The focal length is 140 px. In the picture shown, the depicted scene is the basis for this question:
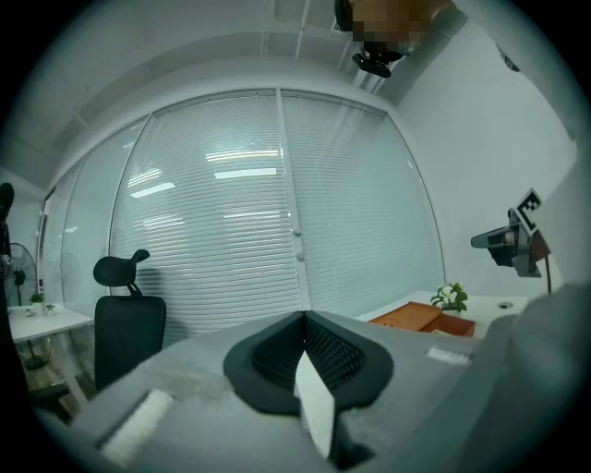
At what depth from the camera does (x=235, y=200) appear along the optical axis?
573 millimetres

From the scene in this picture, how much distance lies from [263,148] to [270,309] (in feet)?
2.519

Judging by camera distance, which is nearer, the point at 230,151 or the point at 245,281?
the point at 245,281

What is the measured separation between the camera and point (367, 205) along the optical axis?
690 mm

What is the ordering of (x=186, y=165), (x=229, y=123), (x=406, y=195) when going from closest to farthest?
(x=186, y=165) < (x=229, y=123) < (x=406, y=195)

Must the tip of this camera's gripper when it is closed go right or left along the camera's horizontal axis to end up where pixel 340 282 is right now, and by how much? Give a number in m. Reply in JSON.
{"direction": "right", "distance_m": 0.189}

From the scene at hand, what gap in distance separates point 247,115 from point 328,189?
682mm

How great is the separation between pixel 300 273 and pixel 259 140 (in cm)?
70.1

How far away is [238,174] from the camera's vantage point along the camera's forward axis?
592mm

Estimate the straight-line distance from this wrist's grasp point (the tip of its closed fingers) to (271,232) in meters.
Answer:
0.490

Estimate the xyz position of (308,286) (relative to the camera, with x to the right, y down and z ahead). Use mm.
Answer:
(50, 213, 579)

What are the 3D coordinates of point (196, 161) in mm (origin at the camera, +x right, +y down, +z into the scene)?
(-511, -387, 563)

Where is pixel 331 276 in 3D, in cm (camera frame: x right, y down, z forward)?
(15.6, 17.6, 60.1)

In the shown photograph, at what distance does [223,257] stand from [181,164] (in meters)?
0.539

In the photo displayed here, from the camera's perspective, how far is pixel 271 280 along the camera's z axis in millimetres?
553

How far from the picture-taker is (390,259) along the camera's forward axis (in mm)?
670

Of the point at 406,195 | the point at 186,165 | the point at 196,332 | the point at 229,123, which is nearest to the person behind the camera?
the point at 196,332

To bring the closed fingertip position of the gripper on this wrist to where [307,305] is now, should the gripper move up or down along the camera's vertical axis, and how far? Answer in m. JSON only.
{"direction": "down", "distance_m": 0.231}

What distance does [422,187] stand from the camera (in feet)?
2.705

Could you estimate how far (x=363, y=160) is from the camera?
0.739m

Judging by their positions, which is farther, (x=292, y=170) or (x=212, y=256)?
(x=292, y=170)

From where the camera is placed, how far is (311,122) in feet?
2.373

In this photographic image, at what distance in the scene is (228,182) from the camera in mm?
579

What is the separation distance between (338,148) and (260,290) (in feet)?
2.817

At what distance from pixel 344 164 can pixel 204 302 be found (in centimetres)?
96.9

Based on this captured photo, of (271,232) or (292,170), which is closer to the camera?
(271,232)

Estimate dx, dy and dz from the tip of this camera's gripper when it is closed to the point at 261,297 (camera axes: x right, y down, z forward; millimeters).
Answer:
(-153, 191, 426)
